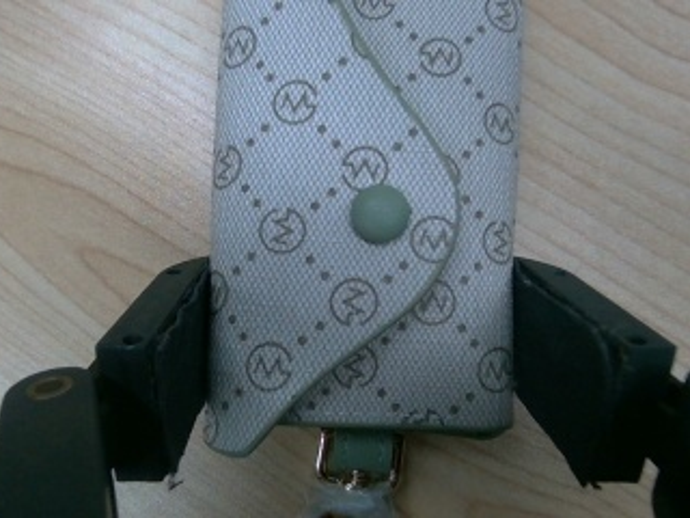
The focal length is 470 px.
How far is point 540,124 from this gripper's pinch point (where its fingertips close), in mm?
59

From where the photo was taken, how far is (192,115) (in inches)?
4.41

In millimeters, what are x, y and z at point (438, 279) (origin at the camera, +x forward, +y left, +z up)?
(82, -16, -4)

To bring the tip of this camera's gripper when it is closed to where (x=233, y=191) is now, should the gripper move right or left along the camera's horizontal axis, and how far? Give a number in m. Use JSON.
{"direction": "left", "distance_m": 0.022}

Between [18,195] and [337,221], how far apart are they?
8.4 cm

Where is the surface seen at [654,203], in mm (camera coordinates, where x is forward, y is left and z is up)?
(115, -74, 13)

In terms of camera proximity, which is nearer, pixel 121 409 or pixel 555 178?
pixel 121 409

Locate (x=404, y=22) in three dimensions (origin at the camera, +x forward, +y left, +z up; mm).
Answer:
(83, -10, 41)

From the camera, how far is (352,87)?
7.9 centimetres

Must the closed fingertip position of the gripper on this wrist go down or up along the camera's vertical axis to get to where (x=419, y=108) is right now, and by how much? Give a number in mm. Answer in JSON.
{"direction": "up", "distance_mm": 32}

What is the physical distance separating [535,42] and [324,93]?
68 millimetres

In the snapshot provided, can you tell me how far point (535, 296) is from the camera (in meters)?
0.08

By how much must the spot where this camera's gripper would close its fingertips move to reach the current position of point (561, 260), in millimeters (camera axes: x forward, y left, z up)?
(1, -48, 6)

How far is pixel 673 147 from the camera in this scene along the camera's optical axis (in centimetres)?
11.6

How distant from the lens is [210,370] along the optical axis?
82mm

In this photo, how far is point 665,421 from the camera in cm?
6.6

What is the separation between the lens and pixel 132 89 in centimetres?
11.2

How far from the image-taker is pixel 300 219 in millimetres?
79

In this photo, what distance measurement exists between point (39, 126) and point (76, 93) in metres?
0.01

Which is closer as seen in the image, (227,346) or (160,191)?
(227,346)

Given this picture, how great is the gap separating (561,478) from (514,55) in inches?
3.66

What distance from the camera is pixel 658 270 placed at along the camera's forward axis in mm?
114

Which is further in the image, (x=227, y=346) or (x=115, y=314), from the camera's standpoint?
(x=115, y=314)

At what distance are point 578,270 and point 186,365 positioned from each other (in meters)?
0.09
